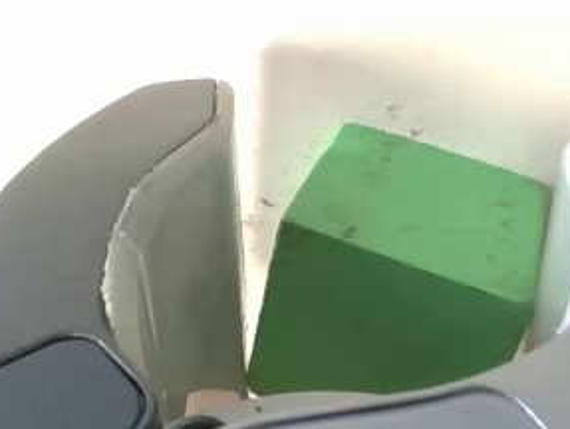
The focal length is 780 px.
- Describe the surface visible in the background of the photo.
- It is a pale, whitish surface with some small dark marks or specks on it.
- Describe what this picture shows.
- A close-up view shows a green block between the grey and translucent fingers of a gripper, over a pale surface with small dark specks.
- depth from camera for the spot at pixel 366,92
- Around 15.1 centimeters.
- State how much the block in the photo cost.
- The photo doesn't show the block's price, so I can't tell what it cost.
